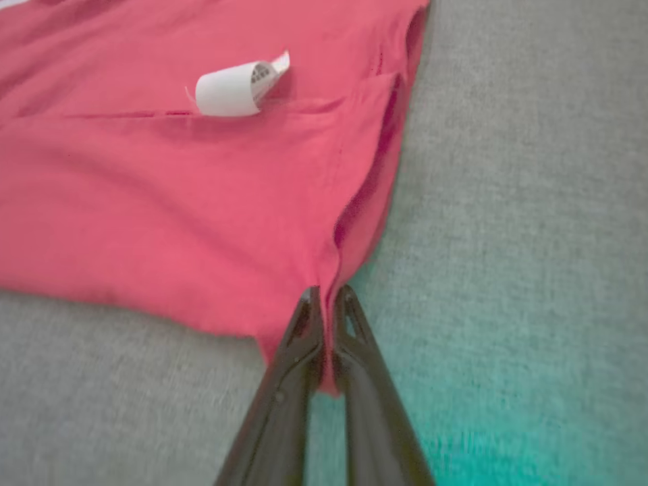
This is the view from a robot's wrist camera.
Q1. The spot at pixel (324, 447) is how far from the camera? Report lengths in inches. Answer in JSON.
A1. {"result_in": 3.5}

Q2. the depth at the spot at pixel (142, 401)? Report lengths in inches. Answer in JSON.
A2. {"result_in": 4.0}

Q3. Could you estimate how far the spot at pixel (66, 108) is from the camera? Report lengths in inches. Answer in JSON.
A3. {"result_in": 6.8}

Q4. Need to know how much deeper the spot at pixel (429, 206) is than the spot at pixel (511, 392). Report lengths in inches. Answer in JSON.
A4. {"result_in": 1.1}

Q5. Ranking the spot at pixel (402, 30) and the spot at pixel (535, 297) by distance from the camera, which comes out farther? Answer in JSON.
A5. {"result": "spot at pixel (402, 30)"}

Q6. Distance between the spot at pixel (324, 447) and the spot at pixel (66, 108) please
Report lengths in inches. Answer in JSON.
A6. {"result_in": 7.9}

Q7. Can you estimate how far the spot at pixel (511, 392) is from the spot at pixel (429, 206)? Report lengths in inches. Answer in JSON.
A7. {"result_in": 2.4}

